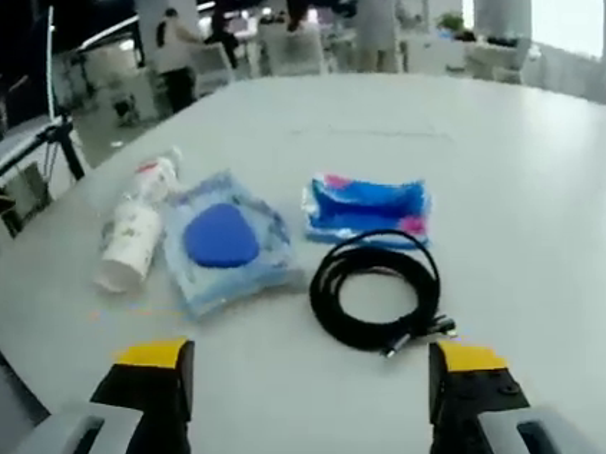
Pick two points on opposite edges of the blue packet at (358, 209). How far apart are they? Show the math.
Actual size: about 13.2 cm
Endpoints: (304, 209), (429, 209)
Size in the image = 429 - 304 = 125 px
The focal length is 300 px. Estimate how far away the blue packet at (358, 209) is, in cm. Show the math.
Depth = focal length * actual size / size in the image = 300 * 13.2 / 125 = 31.7 cm
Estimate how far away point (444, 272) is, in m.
0.249
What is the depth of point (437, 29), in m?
2.875
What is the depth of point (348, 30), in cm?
283.1
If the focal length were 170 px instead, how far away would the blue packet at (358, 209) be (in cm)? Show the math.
Depth = focal length * actual size / size in the image = 170 * 13.2 / 125 = 18.0 cm
